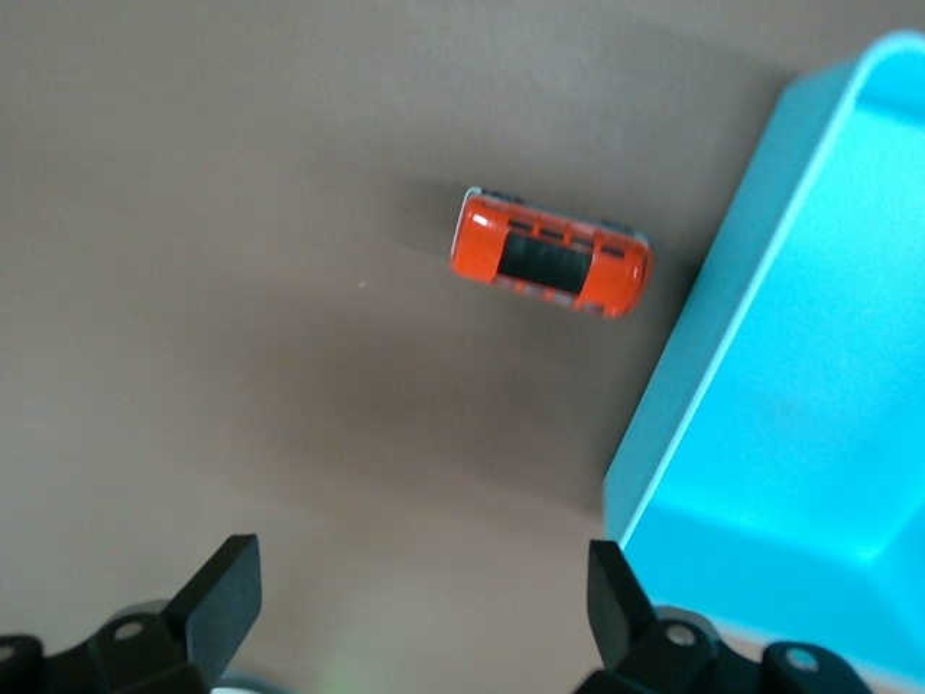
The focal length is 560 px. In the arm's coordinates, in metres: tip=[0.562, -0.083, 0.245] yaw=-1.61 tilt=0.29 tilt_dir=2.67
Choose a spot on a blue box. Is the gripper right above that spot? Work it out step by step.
Blue box: at (766, 483)
Where the gripper would land: (490, 305)
Gap right in the image ≈ 0.208 m
Gap up in the image ≈ -0.131 m
Image right, in the arm's axes = (cos(yaw), sin(yaw)) = (cos(-1.61), sin(-1.61)) = (-0.039, -0.999)
Image up, in the arm's axes = (-sin(yaw), cos(yaw)) = (0.999, -0.039)
Move = gap right × image right + gap up × image up = 0.208 × (-0.039, -0.999) + (-0.131) × (0.999, -0.039) = (-0.139, -0.203) m
New position = tip + move = (0.562, -0.083) + (-0.139, -0.203) = (0.423, -0.286) m
Distance to move = √((-0.139)² + (-0.203)²) = 0.246 m
Lined up (within 0.02 m)? 0.246 ≥ 0.02, so no
